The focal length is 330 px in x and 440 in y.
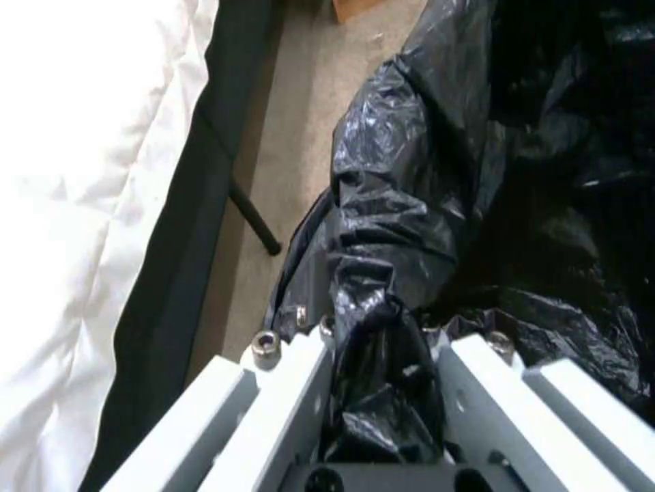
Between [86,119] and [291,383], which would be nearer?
[291,383]

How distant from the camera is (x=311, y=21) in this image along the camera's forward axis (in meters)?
1.126

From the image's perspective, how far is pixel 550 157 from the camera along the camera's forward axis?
182 mm

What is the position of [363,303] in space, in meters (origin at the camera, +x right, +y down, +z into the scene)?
(0.011, 0.013, 0.100)

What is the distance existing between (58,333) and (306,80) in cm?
85.5

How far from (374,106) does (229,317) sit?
0.607 meters

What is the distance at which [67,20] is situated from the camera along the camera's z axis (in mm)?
261

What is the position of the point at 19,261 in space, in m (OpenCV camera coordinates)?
(-0.196, 0.008, 0.211)

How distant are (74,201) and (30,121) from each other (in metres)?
0.048

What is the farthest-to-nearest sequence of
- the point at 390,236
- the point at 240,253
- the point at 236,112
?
1. the point at 240,253
2. the point at 236,112
3. the point at 390,236

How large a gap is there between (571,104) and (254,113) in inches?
36.78

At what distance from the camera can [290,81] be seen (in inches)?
39.37

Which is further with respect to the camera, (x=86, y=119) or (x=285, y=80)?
(x=285, y=80)

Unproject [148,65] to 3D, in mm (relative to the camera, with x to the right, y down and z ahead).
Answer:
(-178, -133, 330)

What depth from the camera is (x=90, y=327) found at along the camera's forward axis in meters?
0.250

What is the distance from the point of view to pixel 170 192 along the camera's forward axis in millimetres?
413

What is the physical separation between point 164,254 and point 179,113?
0.404ft

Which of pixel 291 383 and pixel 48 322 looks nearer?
pixel 291 383

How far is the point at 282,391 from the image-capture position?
7.7 cm

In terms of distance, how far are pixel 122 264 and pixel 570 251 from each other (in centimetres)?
33.2

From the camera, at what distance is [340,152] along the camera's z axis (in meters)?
0.130

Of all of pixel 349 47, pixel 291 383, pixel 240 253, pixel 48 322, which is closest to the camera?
pixel 291 383

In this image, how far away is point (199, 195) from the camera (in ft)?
1.535
